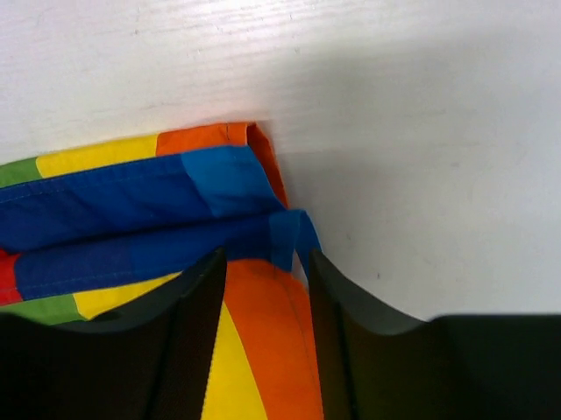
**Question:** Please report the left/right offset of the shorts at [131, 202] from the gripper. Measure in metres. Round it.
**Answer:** 0.06 metres left

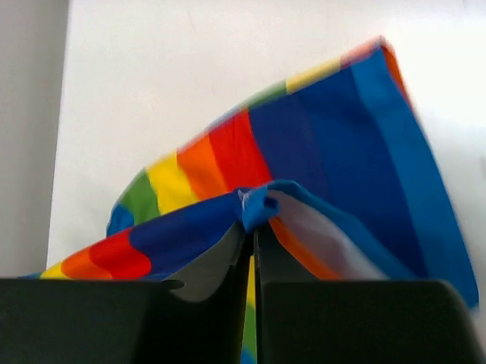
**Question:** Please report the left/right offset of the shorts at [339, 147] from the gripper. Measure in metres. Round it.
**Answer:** 0.07 metres right

